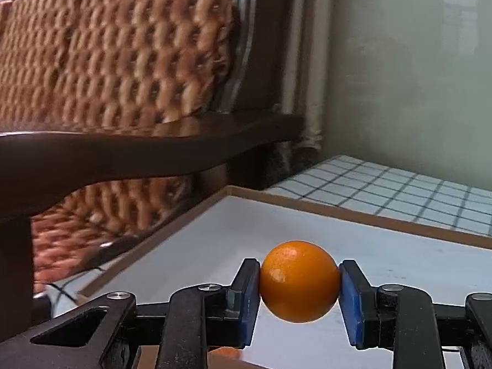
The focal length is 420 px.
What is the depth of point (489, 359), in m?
0.07
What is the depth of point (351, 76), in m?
0.76
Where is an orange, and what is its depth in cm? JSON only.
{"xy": [299, 276], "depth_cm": 13.4}
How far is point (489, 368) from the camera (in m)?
0.07
